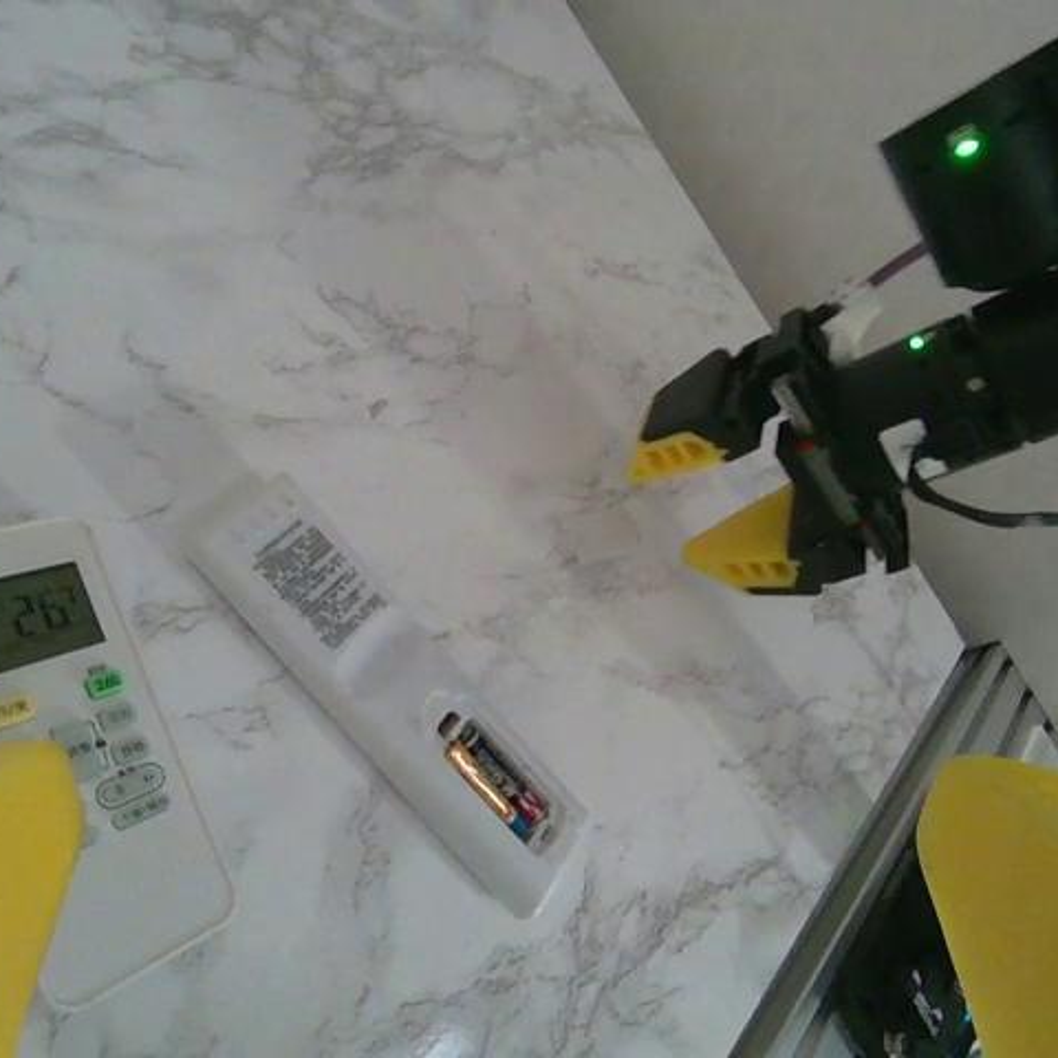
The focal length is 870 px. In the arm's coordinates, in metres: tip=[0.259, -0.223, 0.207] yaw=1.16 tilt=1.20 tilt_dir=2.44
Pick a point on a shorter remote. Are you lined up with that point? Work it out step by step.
Shorter remote: at (122, 849)
Spot straight below the gripper: (72, 950)
Offset right in the image ≈ 0.005 m
Offset up in the image ≈ 0.025 m
Image right, in the arm's axes = (cos(yaw), sin(yaw)) = (cos(1.16), sin(1.16)) = (0.399, 0.917)
Image up, in the arm's axes = (-sin(yaw), cos(yaw)) = (-0.917, 0.399)
Move = offset right × image right + offset up × image up = 0.005 × (0.399, 0.917) + 0.025 × (-0.917, 0.399) = (-0.021, 0.015) m
Goal = tip + move = (0.259, -0.223) + (-0.021, 0.015) = (0.238, -0.208) m
Length of the move = √((-0.021)² + 0.015²) = 0.026 m
Lined up (within 0.02 m)? 0.026 ≥ 0.02, so no
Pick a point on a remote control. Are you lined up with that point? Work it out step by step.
Remote control: at (366, 662)
Spot straight below the gripper: (72, 950)
Offset right in the image ≈ 0.072 m
Offset up in the image ≈ 0.099 m
Image right, in the arm's axes = (cos(yaw), sin(yaw)) = (cos(1.16), sin(1.16)) = (0.399, 0.917)
Image up, in the arm's axes = (-sin(yaw), cos(yaw)) = (-0.917, 0.399)
Move = offset right × image right + offset up × image up = 0.072 × (0.399, 0.917) + 0.099 × (-0.917, 0.399) = (-0.062, 0.106) m
Goal = tip + move = (0.259, -0.223) + (-0.062, 0.106) = (0.197, -0.117) m
Length of the move = √((-0.062)² + 0.106²) = 0.123 m
Lined up (within 0.02 m)? 0.123 ≥ 0.02, so no
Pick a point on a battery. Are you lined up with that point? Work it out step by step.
Battery: at (494, 770)
Spot straight below the gripper: (72, 950)
Offset right in the image ≈ 0.128 m
Offset up in the image ≈ 0.072 m
Image right, in the arm's axes = (cos(yaw), sin(yaw)) = (cos(1.16), sin(1.16)) = (0.399, 0.917)
Image up, in the arm's axes = (-sin(yaw), cos(yaw)) = (-0.917, 0.399)
Move = offset right × image right + offset up × image up = 0.128 × (0.399, 0.917) + 0.072 × (-0.917, 0.399) = (-0.015, 0.146) m
Goal = tip + move = (0.259, -0.223) + (-0.015, 0.146) = (0.244, -0.077) m
Length of the move = √((-0.015)² + 0.146²) = 0.147 m
Lined up (within 0.02 m)? 0.147 ≥ 0.02, so no
